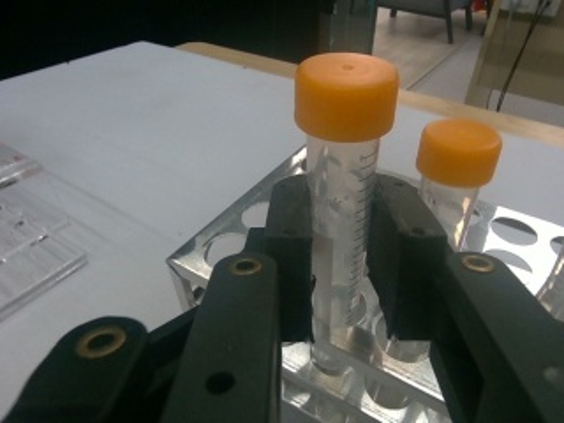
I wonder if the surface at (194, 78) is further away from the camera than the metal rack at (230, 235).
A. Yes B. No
A
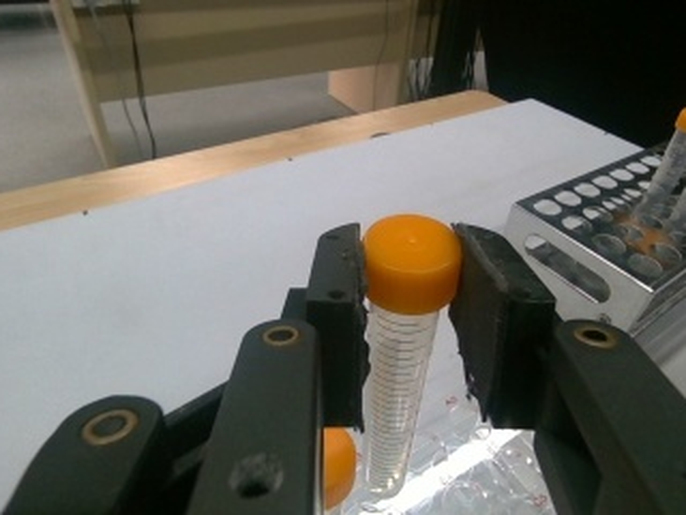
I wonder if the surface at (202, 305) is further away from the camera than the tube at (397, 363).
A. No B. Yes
B
